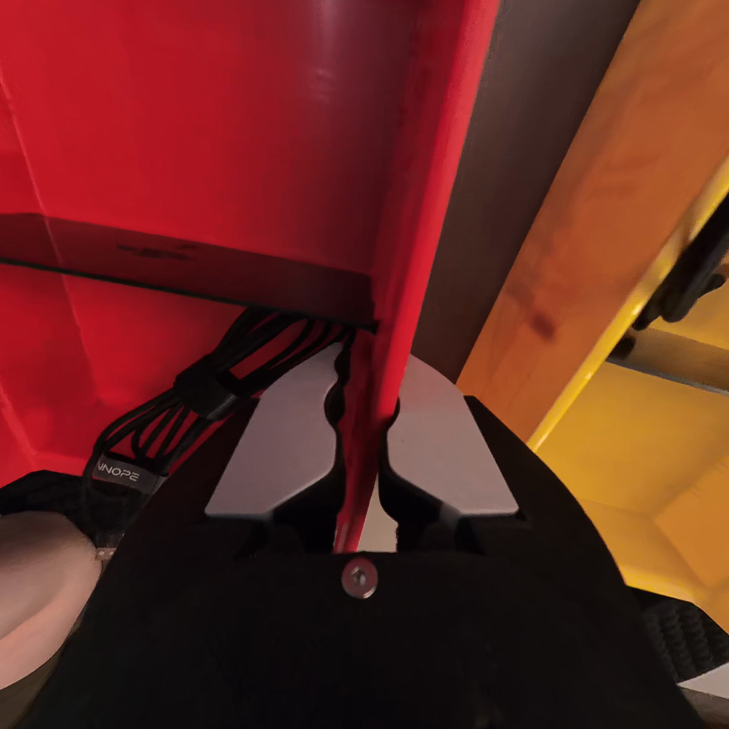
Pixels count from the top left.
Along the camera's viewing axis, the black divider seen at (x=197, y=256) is 5.6 inches out.
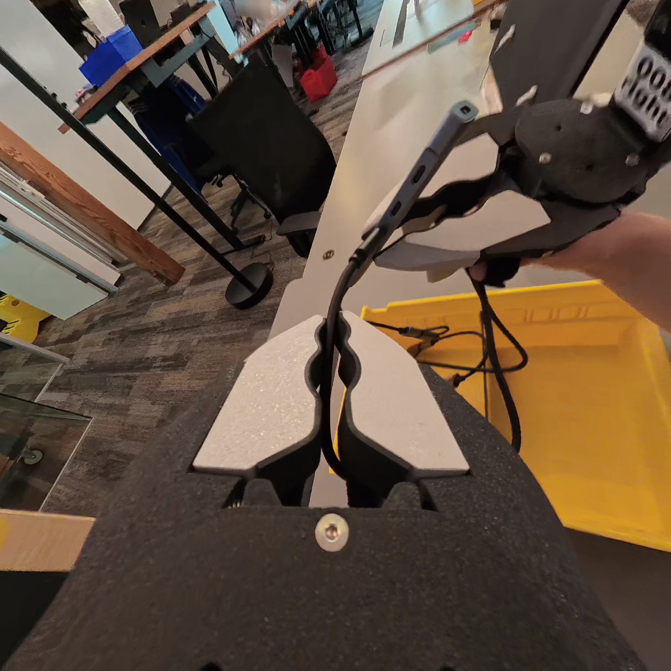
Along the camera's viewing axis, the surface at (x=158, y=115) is 85.9 inches out.
